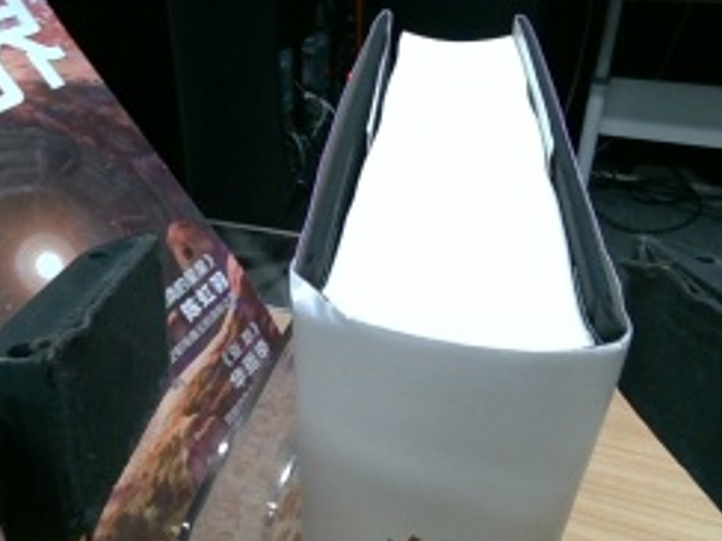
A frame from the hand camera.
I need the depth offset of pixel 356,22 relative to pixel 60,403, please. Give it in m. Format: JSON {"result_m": 1.71}
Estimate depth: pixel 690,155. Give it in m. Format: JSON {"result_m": 1.87}
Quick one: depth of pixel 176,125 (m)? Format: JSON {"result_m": 1.27}
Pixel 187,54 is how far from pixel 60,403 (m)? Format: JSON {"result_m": 1.34}
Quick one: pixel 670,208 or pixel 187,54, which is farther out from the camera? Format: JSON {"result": "pixel 670,208"}
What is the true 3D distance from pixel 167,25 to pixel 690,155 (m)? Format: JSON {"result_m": 1.49}
